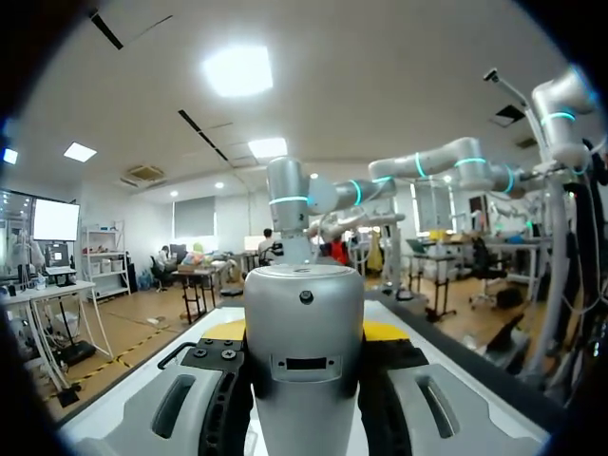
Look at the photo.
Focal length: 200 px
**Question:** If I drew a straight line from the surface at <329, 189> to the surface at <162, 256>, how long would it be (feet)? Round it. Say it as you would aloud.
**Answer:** Seventeen feet.

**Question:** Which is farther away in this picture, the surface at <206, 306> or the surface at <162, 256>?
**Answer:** The surface at <162, 256>.

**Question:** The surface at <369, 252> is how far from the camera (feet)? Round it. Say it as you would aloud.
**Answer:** Fourteen feet.

